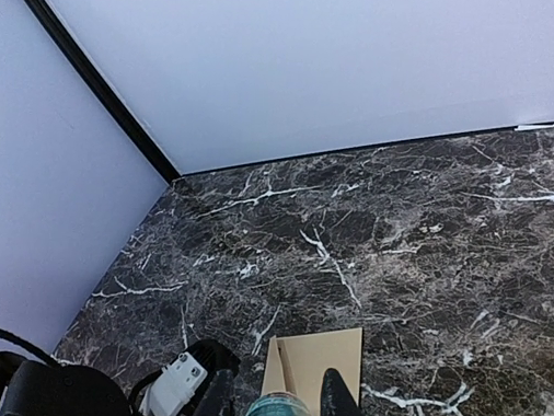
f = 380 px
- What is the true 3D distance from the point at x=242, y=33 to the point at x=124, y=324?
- 52.1 cm
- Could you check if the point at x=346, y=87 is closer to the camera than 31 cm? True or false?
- False
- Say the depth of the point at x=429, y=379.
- 29.3 cm
